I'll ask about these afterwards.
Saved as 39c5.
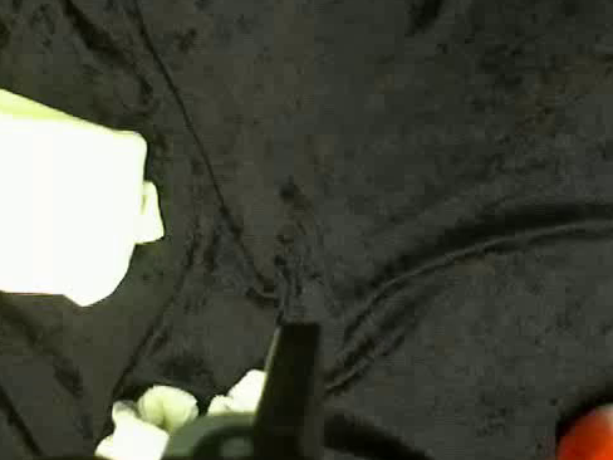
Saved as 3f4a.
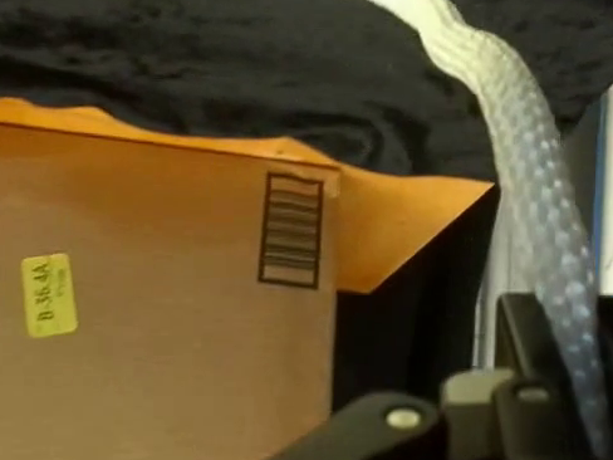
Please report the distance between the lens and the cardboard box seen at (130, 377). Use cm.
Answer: 54.5 cm
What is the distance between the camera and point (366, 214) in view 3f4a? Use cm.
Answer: 67.1 cm
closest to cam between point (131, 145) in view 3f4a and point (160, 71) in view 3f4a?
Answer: point (160, 71) in view 3f4a
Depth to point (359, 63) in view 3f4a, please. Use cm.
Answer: 50.2 cm
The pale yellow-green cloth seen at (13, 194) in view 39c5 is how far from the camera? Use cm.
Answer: 57.4 cm
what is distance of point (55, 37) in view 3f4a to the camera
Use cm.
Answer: 50.5 cm
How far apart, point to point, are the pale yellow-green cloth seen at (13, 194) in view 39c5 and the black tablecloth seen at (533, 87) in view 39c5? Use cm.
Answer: 32.6 cm
